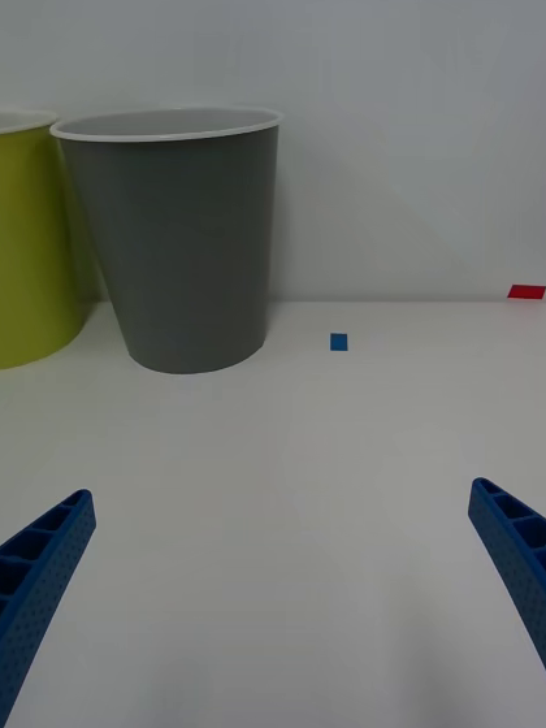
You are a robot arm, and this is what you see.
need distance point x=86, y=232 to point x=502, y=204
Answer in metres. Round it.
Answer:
0.49 metres
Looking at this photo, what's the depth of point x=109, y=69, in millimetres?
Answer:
543 millimetres
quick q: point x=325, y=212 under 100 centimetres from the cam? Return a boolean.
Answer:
True
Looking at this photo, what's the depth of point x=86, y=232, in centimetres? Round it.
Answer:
63 centimetres
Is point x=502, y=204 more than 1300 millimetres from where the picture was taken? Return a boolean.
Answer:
False
